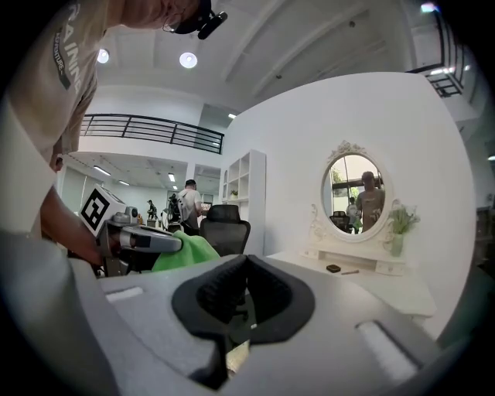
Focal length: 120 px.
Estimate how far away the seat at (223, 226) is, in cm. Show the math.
Real size: about 50.3 cm
Edge pixels: (208, 210), (244, 247)
Size in pixels = sqrt((244 - 208)^2 + (247 - 210)^2) = 52 px
Depth = focal length * real size / size in pixels = 120 * 50.3 / 52 = 116.1 cm
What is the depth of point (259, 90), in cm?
342.9
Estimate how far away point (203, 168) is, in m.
3.429
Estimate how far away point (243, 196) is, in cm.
156.4
